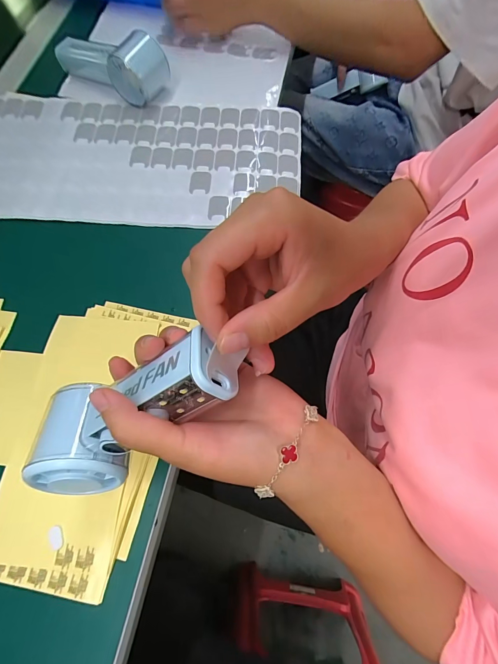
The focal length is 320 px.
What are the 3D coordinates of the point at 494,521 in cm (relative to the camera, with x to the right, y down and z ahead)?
(12.1, 9.3, 14.5)

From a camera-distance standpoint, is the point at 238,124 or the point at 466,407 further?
the point at 238,124

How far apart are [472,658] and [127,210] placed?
1.598 ft

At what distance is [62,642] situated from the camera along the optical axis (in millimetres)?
234

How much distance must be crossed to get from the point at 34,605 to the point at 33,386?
0.180 metres

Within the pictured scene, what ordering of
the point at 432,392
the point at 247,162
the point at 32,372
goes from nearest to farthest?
1. the point at 432,392
2. the point at 32,372
3. the point at 247,162

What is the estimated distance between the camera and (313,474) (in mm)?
165

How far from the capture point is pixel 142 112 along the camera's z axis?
43.7 centimetres

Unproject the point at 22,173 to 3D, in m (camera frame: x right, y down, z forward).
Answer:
(-0.277, -0.193, 0.412)

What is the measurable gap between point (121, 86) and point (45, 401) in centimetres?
40.3

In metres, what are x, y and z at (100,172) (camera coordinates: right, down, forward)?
(-0.181, -0.194, 0.408)

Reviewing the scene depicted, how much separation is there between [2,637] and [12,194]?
0.438 meters

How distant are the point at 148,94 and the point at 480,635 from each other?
24.76 inches

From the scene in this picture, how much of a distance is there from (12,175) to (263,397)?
0.437 metres

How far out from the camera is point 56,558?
0.252 metres

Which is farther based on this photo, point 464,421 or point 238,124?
point 238,124

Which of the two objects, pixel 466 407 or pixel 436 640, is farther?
pixel 436 640

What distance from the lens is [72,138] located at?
1.403ft

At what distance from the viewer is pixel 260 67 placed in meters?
0.494

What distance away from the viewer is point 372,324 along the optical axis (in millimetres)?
246

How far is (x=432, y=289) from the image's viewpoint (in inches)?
7.97

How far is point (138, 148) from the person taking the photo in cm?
42.0

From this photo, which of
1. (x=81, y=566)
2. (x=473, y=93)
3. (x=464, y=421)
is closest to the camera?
(x=464, y=421)
